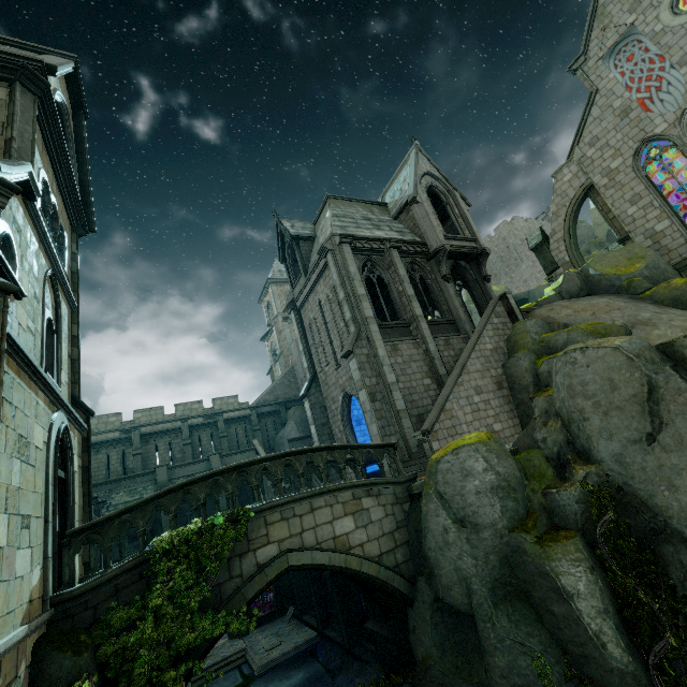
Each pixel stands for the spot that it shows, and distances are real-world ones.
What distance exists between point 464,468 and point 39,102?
1589cm

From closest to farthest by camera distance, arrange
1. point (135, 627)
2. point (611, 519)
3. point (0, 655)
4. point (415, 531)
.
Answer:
point (0, 655), point (135, 627), point (611, 519), point (415, 531)

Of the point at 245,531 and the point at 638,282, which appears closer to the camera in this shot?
the point at 245,531

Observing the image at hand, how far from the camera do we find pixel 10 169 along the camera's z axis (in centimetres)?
655

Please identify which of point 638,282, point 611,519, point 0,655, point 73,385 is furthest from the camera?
point 638,282

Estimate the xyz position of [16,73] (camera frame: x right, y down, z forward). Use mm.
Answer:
(-8735, -7215, 9180)

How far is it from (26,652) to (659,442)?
1264cm

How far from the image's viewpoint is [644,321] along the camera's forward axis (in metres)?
13.9

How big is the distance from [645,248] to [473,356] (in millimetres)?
11591

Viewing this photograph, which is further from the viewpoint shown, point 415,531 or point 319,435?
point 319,435

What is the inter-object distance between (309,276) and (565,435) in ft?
53.0

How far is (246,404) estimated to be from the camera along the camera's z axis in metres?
31.5

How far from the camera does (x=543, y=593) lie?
7.59 metres

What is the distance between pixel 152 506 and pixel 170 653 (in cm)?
290

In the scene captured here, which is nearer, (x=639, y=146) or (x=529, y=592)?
(x=529, y=592)

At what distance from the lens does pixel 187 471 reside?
2472cm

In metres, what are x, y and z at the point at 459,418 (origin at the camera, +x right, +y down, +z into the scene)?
(4.72, 3.02, 13.91)

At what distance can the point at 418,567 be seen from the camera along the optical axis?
9.84 meters

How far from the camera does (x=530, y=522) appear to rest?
844cm

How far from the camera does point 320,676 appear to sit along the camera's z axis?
14484 mm

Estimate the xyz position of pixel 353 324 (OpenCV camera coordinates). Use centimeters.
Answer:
(51, -93, 1702)

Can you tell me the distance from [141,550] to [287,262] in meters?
20.4

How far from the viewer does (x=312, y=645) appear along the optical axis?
1723 cm
